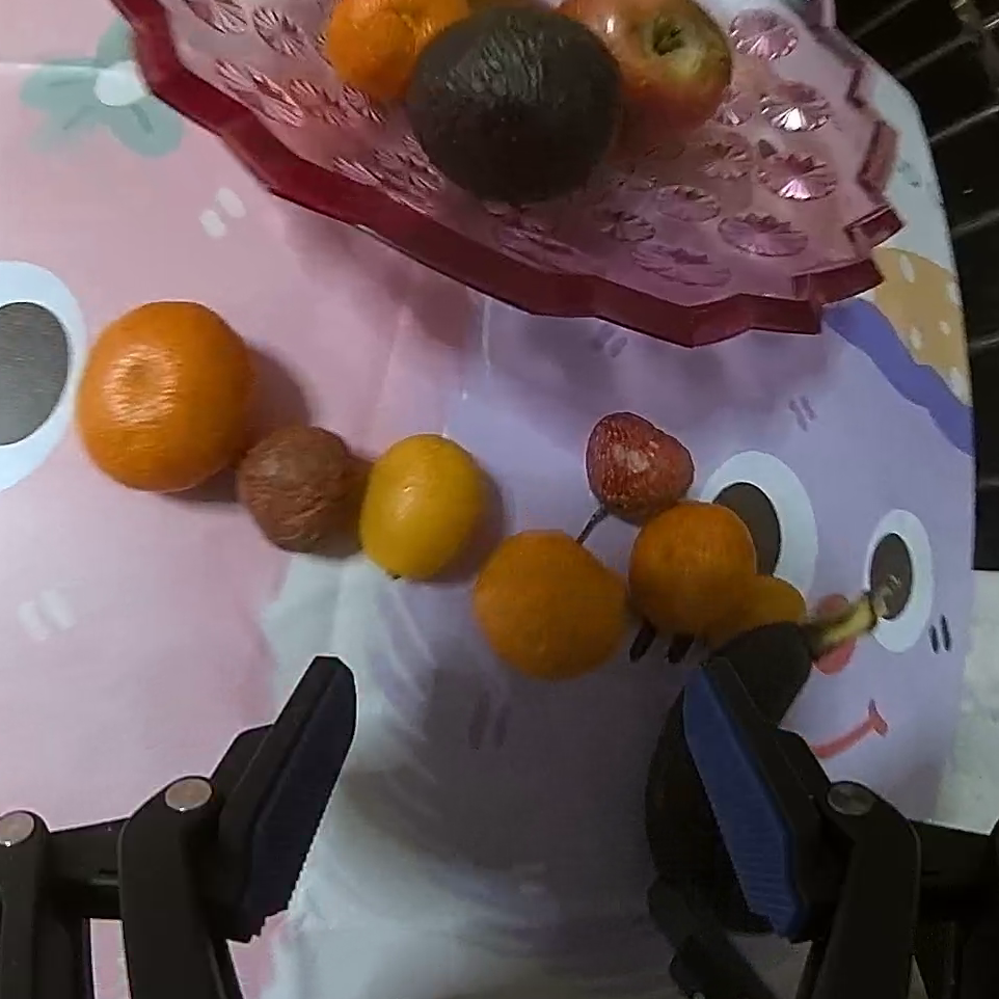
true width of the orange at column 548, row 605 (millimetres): 41
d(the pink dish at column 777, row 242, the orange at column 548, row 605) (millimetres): 133
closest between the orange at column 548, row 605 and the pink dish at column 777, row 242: orange
